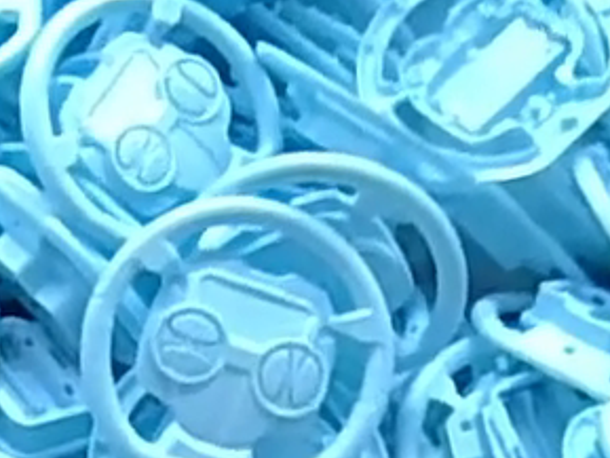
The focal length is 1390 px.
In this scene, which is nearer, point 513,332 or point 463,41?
point 513,332

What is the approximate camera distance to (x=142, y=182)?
1.641ft

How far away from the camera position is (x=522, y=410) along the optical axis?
52.8 cm

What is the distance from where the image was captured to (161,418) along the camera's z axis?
47.4 centimetres

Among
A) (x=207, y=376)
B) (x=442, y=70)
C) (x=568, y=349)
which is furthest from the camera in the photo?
(x=442, y=70)

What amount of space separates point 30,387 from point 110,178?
86 millimetres

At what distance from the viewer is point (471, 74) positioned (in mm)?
576

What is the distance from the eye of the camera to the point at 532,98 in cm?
56.6

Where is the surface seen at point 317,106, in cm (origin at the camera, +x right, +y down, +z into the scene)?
(0.5, -4.6, 52.9)

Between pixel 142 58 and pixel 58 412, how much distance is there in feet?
0.446

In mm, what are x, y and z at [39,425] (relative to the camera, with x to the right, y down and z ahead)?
(-95, 71, 491)

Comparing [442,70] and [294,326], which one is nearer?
[294,326]

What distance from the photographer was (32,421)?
0.490 metres

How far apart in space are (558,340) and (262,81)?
0.149 m

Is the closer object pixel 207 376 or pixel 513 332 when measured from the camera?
pixel 207 376

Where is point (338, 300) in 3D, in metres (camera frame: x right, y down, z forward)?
(0.012, 0.025, 0.485)

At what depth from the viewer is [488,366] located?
0.553m

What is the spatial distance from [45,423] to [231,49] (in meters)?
0.161

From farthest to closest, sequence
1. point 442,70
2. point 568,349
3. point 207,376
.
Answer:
point 442,70 → point 568,349 → point 207,376

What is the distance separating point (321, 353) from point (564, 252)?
0.436ft

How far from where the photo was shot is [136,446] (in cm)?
46.1

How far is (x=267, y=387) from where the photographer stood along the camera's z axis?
1.540 ft

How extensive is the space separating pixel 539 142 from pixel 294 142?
9.4 centimetres
